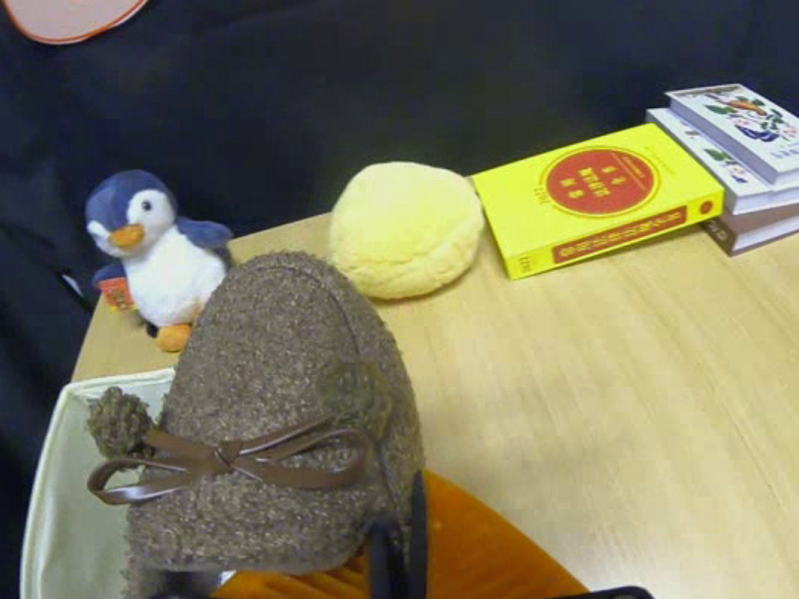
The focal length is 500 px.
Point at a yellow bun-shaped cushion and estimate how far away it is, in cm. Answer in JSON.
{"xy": [404, 240], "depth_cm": 48.2}
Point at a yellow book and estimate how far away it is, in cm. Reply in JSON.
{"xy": [613, 189], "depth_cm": 53.3}
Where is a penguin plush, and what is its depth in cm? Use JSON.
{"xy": [166, 250], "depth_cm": 51.0}
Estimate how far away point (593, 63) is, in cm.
64.3
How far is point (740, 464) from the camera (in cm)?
31.0
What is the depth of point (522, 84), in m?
0.664
